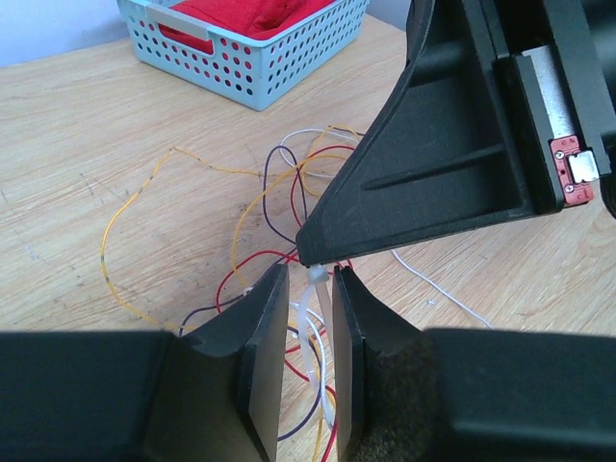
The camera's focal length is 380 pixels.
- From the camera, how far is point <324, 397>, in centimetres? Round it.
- approximately 23 centimetres
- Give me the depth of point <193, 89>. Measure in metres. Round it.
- approximately 0.45 metres
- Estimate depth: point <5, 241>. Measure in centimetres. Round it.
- approximately 28 centimetres
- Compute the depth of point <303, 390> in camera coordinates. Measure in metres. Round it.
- approximately 0.23 metres
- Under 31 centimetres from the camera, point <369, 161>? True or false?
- true
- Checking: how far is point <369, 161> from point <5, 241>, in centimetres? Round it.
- approximately 29 centimetres
